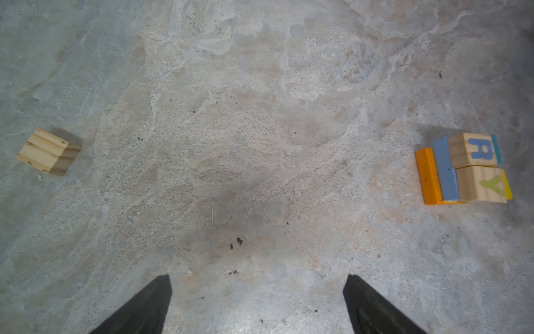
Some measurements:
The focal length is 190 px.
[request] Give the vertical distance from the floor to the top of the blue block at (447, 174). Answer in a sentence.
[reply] Measured up from the floor, the highest point of the blue block at (447, 174) is at 2.9cm.
